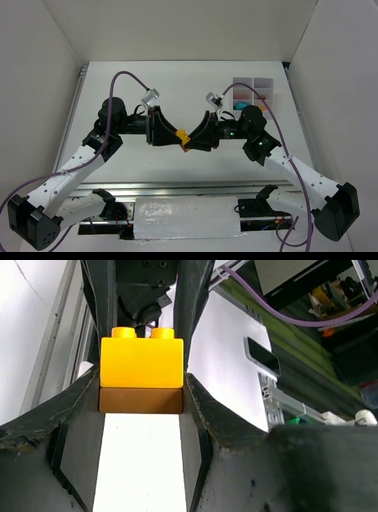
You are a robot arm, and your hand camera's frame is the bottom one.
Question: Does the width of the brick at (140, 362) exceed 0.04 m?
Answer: No.

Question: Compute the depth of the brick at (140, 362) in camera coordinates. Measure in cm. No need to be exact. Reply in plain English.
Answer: The estimated depth of the brick at (140, 362) from the camera is 13 cm.

